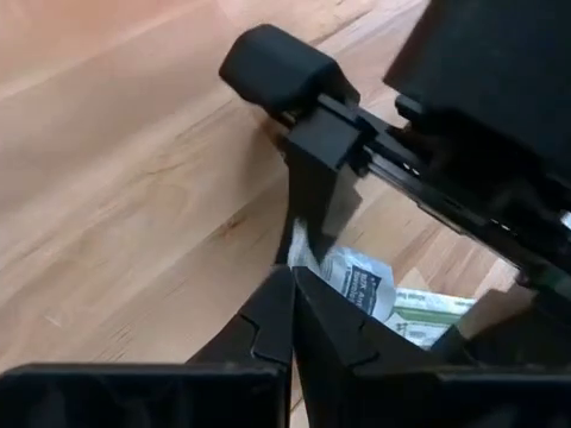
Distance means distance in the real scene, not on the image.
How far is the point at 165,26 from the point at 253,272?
4.78 inches

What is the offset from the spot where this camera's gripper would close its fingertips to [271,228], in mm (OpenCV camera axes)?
(-8, -13, 77)

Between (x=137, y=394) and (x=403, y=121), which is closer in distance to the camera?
(x=137, y=394)

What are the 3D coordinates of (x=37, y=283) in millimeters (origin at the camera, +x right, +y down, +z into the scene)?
(-92, 26, 135)

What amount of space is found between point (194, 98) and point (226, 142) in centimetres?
2.5

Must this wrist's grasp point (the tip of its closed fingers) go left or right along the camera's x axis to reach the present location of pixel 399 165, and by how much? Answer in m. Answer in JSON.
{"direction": "right", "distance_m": 0.038}

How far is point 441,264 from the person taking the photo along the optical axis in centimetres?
23.9

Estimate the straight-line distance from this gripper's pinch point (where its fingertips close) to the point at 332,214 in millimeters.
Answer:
43

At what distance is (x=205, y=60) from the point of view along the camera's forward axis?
0.18 metres

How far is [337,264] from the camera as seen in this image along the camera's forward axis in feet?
0.65

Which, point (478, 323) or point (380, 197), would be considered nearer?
point (478, 323)

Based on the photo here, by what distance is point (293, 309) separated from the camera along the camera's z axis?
8.0 cm

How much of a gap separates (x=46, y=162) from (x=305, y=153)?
100 mm

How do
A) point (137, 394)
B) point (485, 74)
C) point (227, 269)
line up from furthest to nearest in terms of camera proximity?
1. point (227, 269)
2. point (485, 74)
3. point (137, 394)

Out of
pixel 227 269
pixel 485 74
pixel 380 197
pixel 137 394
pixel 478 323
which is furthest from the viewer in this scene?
pixel 380 197

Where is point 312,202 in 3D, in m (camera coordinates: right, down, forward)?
(0.009, -0.004, 0.139)

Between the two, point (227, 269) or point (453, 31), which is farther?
point (227, 269)

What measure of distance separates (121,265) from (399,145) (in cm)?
11.4

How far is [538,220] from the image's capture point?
0.12m

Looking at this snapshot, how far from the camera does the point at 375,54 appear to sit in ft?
0.78

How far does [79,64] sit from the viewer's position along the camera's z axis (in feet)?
0.50

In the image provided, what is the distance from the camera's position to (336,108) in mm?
133

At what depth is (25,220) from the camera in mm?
136

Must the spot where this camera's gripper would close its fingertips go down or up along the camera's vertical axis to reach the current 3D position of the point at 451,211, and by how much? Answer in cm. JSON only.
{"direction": "up", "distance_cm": 2.1}

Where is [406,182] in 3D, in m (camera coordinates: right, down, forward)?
(0.042, -0.011, 0.139)

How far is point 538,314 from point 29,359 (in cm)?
16.8

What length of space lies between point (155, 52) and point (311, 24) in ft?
0.30
